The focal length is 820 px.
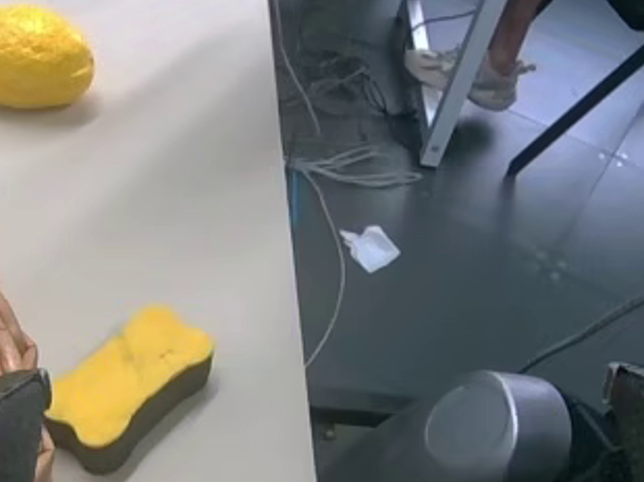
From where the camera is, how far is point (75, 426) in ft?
0.944

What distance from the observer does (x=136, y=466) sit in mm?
305

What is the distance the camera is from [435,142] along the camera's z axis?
4.662 feet

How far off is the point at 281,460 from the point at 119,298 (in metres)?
0.106

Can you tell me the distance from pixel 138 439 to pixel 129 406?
1.9cm

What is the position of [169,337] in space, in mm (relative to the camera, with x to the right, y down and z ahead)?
(-62, 39, 324)

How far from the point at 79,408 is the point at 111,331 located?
2.38 inches

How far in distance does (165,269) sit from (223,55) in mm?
196

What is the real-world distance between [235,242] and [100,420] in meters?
0.143

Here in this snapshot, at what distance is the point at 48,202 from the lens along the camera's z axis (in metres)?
0.401

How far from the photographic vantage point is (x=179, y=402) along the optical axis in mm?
326

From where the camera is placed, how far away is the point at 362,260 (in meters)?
1.259

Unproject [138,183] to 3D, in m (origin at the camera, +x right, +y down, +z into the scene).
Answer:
(-0.097, -0.030, 0.425)

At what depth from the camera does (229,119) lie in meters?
0.483

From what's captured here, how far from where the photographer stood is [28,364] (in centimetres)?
23.4

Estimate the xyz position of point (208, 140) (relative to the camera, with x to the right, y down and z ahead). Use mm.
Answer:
(-65, -56, 464)

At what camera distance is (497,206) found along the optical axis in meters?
1.425

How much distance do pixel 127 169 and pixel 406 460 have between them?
22.0 centimetres
